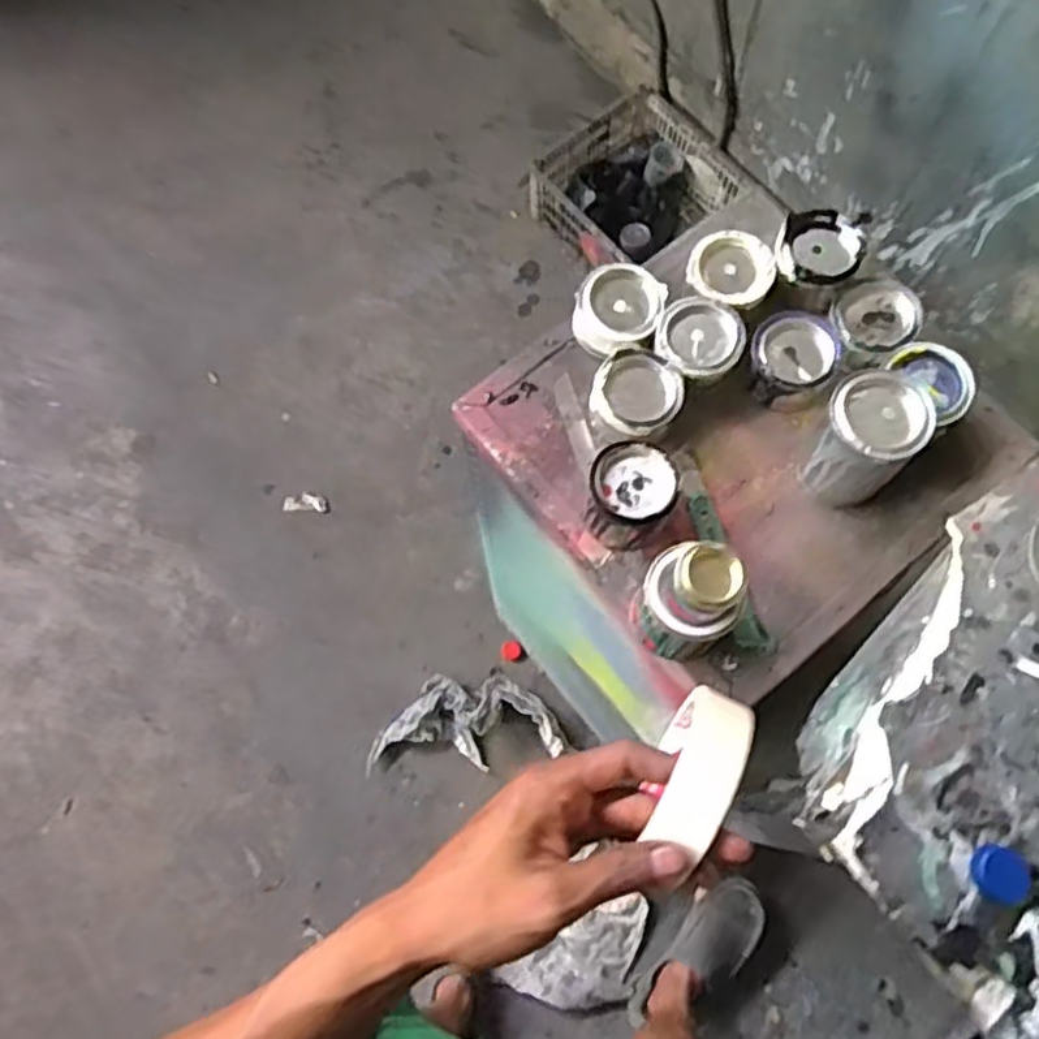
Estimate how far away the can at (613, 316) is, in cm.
72.6
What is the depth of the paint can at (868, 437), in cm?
64.6
